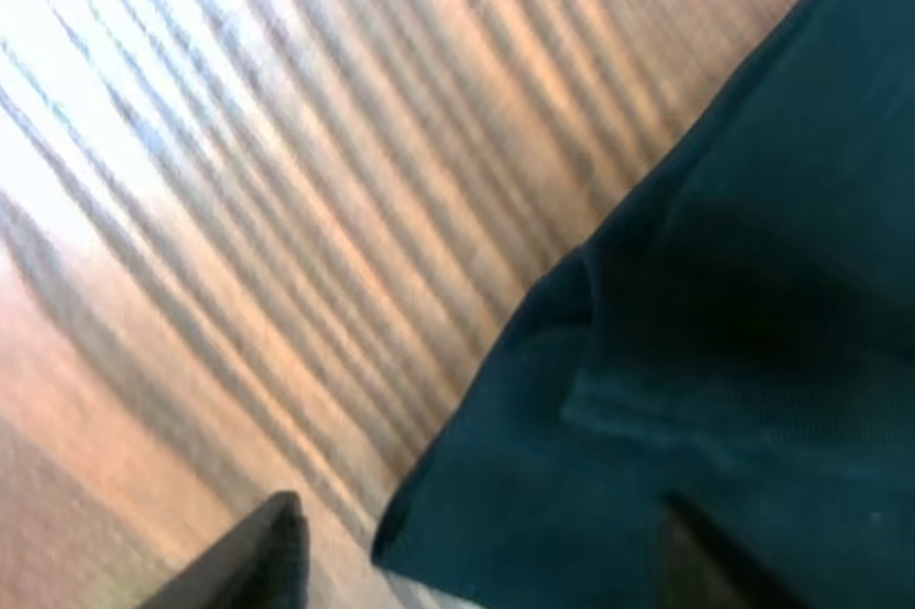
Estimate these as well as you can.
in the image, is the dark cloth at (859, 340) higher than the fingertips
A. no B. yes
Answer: B. yes
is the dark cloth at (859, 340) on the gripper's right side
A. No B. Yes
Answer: B. Yes
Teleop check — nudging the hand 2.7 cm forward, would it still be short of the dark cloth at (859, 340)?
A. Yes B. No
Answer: A. Yes
